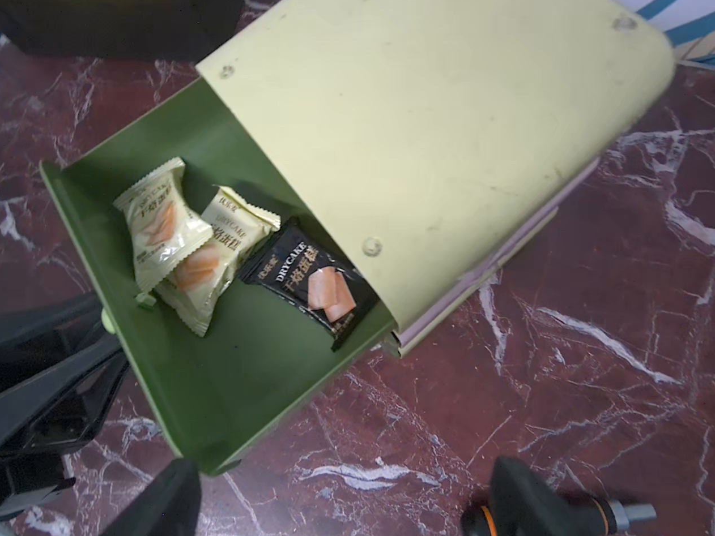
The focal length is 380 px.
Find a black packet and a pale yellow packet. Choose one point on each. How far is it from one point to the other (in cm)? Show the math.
Black packet: at (290, 258), depth ≈ 23.9 cm
Pale yellow packet: at (199, 279), depth ≈ 23.6 cm
Gap across the image ≈ 5.7 cm
Depth gap = 23.9 - 23.6 = 0.3 cm
Total distance = √(gap across the image² + depth gap²) = √(5.7² + 0.3²) = 5.7 cm
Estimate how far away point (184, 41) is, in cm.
49.5
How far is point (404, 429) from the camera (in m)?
0.36
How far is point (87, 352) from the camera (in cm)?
19.8
